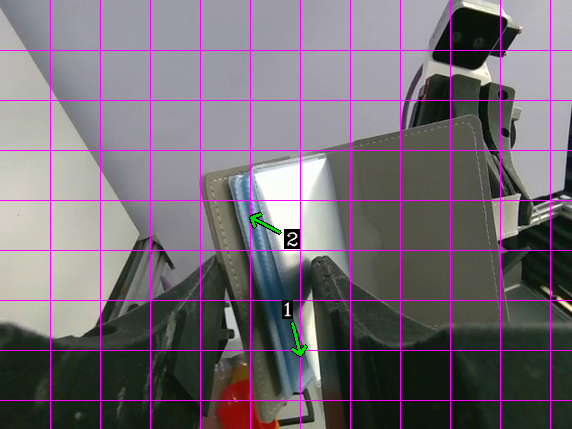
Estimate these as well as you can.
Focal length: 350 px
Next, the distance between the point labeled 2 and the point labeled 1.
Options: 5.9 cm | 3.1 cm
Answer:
5.9 cm
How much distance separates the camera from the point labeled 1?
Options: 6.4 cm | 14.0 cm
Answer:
14.0 cm
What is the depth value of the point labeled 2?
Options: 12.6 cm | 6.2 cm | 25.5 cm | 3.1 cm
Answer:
12.6 cm
